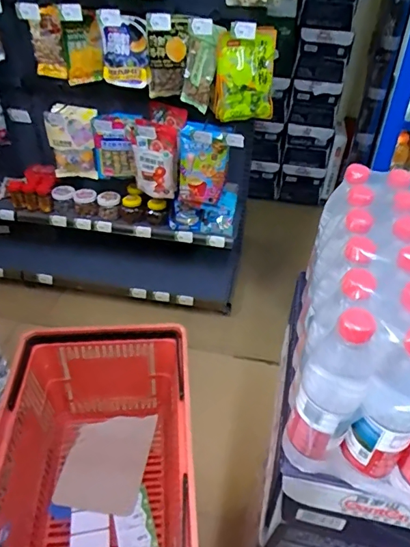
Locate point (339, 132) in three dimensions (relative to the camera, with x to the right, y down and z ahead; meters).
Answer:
(0.775, -0.814, 2.564)

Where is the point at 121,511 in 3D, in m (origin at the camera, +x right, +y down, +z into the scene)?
(-0.164, 0.471, 0.927)

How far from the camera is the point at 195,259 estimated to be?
201.7 cm

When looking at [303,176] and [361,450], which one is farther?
[303,176]

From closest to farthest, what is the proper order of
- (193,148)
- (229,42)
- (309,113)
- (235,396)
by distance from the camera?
(229,42)
(193,148)
(235,396)
(309,113)

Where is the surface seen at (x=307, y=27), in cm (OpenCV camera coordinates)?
(49.8, -119.1, 213.3)

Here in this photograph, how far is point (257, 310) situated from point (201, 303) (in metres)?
0.249

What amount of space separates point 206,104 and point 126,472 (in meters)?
1.109

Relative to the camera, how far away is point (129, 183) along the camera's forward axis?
6.015 ft

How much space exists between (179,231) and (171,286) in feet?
1.295

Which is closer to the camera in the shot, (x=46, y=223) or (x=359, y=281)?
(x=359, y=281)

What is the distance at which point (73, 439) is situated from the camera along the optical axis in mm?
1044

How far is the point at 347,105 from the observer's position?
8.809ft

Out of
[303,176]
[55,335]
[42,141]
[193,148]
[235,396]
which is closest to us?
[55,335]

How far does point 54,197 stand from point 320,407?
1.666 meters

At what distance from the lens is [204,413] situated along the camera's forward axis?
1.872 metres

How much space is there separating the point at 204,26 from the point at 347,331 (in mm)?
1200

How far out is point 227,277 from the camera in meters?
2.088

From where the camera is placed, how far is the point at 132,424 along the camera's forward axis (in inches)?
42.45

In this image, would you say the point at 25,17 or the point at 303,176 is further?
the point at 303,176

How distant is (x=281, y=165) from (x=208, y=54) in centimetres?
132.4

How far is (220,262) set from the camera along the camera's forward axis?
2.040 m

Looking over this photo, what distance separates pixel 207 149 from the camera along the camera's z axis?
1.495 metres
